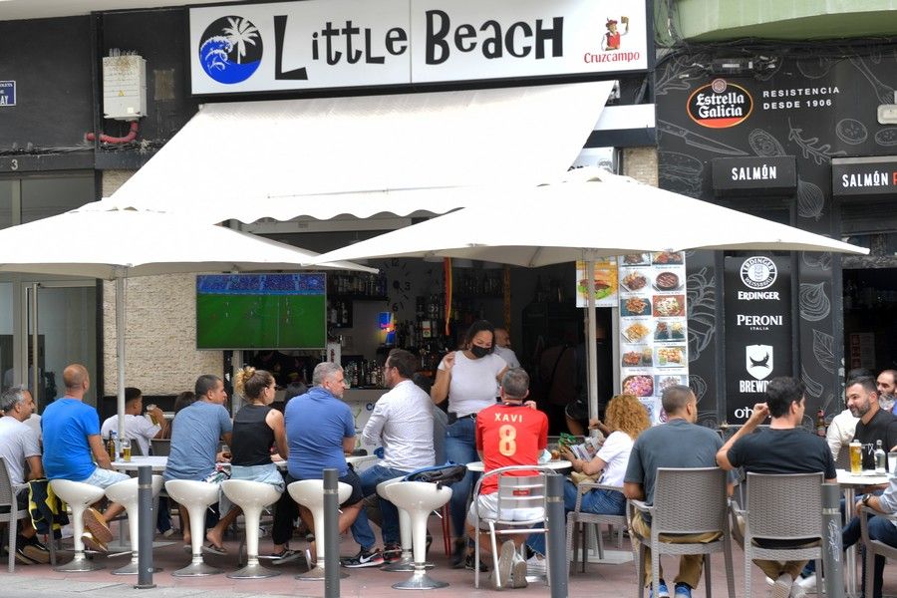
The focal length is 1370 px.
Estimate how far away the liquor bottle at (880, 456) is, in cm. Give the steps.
Edges: (880, 440), (879, 472)
True span ≈ 21.4 cm
Apparent span = sqrt((880 - 879)^2 + (472 - 440)^2) = 32 px
Depth = focal length * true span / apparent span = 1370 * 21.4 / 32 = 916.2 cm
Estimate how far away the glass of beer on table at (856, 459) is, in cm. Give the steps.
Edges: (855, 440), (856, 474)
True span ≈ 22.3 cm
Apparent span = sqrt((856 - 855)^2 + (474 - 440)^2) = 34 px
Depth = focal length * true span / apparent span = 1370 * 22.3 / 34 = 898.6 cm
